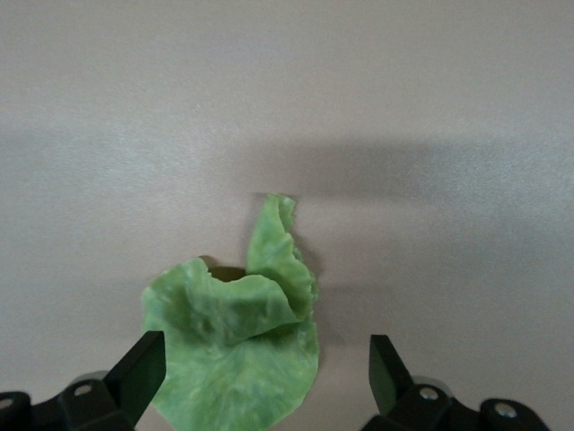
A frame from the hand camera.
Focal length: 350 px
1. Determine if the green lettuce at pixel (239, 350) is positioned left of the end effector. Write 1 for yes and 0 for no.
1
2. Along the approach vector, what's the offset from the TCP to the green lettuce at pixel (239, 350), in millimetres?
31 mm
